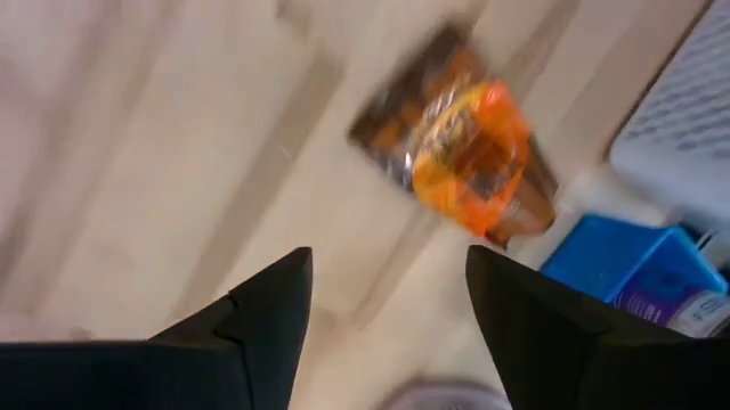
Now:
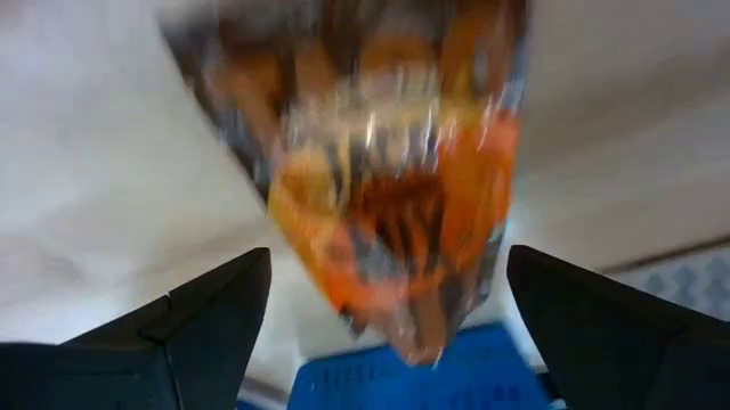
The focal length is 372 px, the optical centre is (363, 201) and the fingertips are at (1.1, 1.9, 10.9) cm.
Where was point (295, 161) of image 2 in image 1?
[417, 161]
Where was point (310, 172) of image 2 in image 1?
[425, 163]
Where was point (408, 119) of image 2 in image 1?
[455, 110]
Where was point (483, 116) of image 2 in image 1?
[488, 87]
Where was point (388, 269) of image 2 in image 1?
[499, 184]
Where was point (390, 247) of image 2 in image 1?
[488, 172]
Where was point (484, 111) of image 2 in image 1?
[484, 86]
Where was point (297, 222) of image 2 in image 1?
[435, 197]
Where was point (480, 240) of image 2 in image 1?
[524, 144]
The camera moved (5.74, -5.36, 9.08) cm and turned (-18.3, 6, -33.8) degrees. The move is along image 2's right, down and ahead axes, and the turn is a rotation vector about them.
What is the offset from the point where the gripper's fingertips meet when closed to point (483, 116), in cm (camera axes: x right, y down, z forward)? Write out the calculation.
Same point in image 1: (488, 87)
Lens distortion: small
Without the rotation = (488, 87) rotated by (18.3, -6, 33.8) degrees = (541, 46)
Disparity in y = 46 - 116 = -70 px
Pixels from centre = 46 - 201 = -155 px
Depth = (focal length · move down - pixels from centre · move ahead) / disparity = (372 · (-5.36) - (-155) · 9.08) / (-70) = (-1993.92 - (-1407.4)) / (-70) = -586.52 / (-70) = 8.4 cm
Right of the camera = (x - centre x) · depth / focal length = (483 - 363) · 8.4 / 372 = 2.7 cm
Down from the camera = (y - centre y) · depth / focal length = (116 - 201) · 8.4 / 372 = -1.9 cm
From the fingertips = (right, down, depth) - fingertips = (2.7, -1.9, 8.4) - (1.1, 1.9, 10.9) = (1.6, -3.8, -2.5) cm
Between the fingers? no
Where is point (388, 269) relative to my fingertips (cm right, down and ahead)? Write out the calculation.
Same point in image 1: (499, 184)
Lens distortion: small
Without the rotation = (499, 184) rotated by (18.3, -6, 33.8) degrees = (483, 139)
Disparity in y = 139 - 269 = -130 px
Pixels from centre = 139 - 201 = -62 px
Depth = (focal length · move down - pixels from centre · move ahead) / disparity = (372 · (-5.36) - (-62) · 9.08) / (-130) = (-1993.92 - (-562.96)) / (-130) = -1430.96 / (-130) = 11.0 cm
Right of the camera = (x - centre x) · depth / focal length = (388 - 363) · 11.0 / 372 = 0.7 cm
Down from the camera = (y - centre y) · depth / focal length = (269 - 201) · 11.0 / 372 = 2.0 cm
From the fingertips = (right, down, depth) - fingertips = (0.7, 2.0, 11.0) - (1.1, 1.9, 10.9) = (-0.4, 0.1, 0.1) cm
Between the fingers? yes
